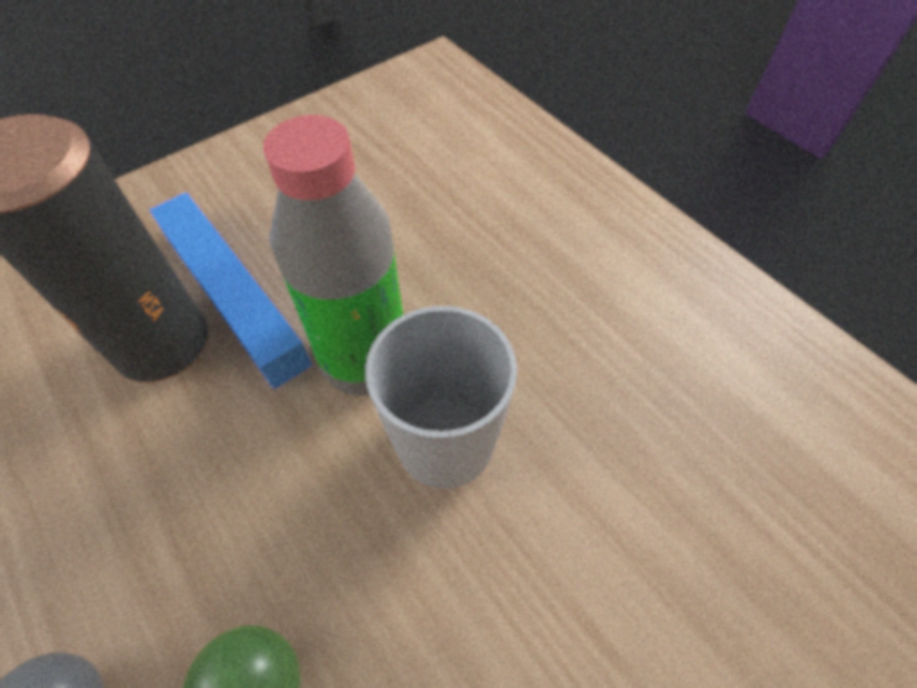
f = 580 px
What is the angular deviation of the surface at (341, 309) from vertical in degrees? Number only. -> 0
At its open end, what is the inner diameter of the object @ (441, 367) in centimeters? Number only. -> 5.6
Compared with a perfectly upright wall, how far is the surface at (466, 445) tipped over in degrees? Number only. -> 3
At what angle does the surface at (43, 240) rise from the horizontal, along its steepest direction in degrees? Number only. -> 90
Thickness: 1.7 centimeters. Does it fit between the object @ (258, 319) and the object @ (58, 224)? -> Nope
